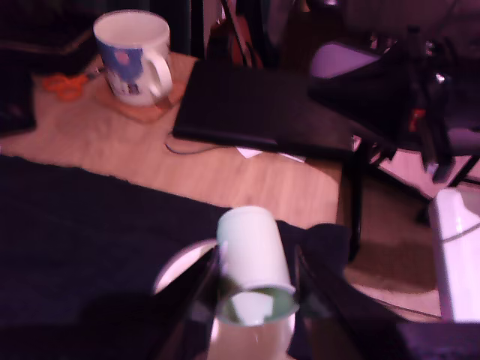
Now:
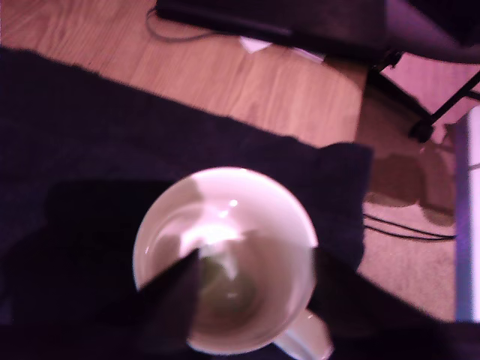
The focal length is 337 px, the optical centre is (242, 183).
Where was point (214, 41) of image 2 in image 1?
[217, 152]
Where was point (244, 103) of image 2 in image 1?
[242, 196]
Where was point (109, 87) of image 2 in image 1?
[136, 190]
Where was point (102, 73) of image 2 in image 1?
[131, 180]
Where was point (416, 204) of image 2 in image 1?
[435, 290]
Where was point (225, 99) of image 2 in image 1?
[227, 194]
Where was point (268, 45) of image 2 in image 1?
[260, 152]
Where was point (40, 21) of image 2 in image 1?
[86, 145]
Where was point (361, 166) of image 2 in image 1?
[339, 241]
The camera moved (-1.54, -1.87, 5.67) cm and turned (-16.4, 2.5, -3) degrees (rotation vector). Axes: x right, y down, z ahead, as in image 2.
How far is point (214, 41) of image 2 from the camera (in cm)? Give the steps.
Match in image 1: (217, 152)
Lens distortion: small
Without the rotation = (217, 152) rotated by (16.4, -2.5, 3) degrees = (204, 47)
Shift in x = 204 - 214 = -10 px
Pixels from centre = 204 - 242 = -38 px
Depth = (focal length * move right - pixels from centre * move ahead) / shift = (337 * (-1.54) - (-38) * 5.67) / (-10) = (-518.98 - (-215.46)) / (-10) = -303.52 / (-10) = 30.4 cm
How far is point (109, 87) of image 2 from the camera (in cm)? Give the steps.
Match in image 1: (136, 190)
Lens distortion: small
Without the rotation = (136, 190) rotated by (16.4, -2.5, 3) degrees = (117, 84)
Shift in x = 117 - 109 = 8 px, too small to triangulate
Depth ~ 25.3 cm
